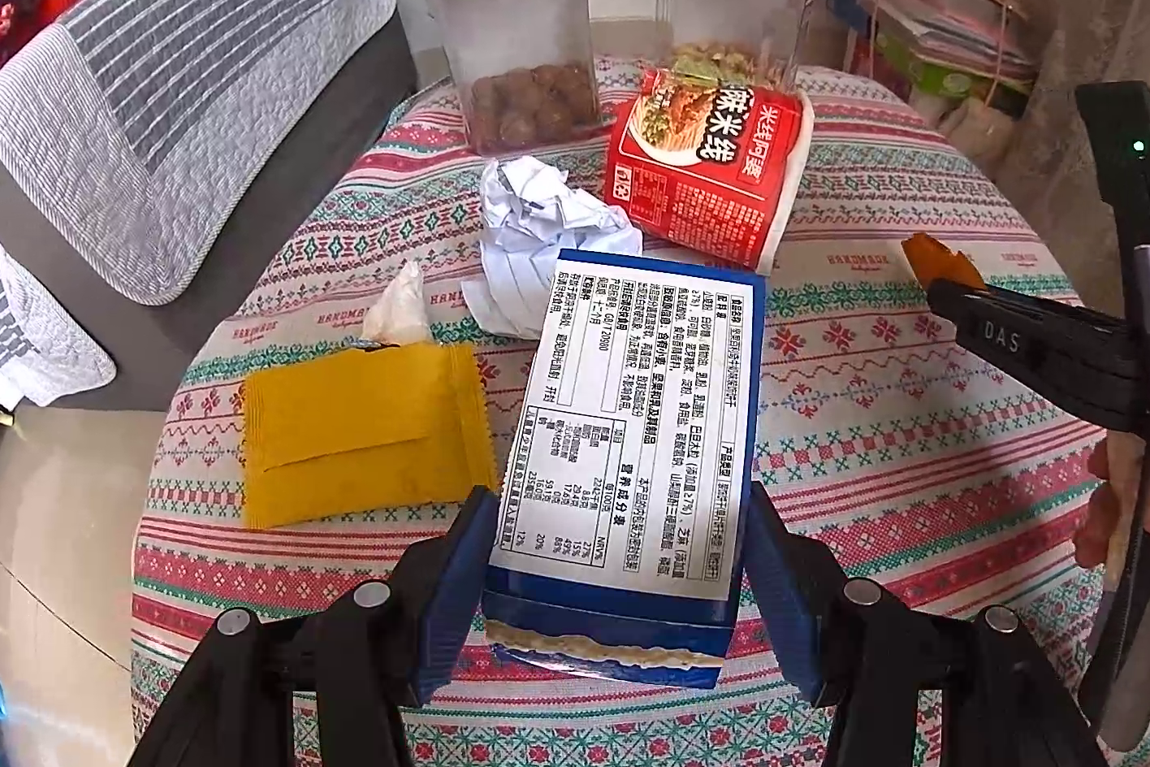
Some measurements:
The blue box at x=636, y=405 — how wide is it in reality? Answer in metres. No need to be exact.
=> Around 0.06 metres.
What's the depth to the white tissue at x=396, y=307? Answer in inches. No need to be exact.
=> Around 8 inches.
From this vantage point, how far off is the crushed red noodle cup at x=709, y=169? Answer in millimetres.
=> Around 203 millimetres.
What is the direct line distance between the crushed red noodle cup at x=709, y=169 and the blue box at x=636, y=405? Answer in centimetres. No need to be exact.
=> Around 13 centimetres.
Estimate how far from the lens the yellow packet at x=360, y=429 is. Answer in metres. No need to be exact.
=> Around 0.17 metres.
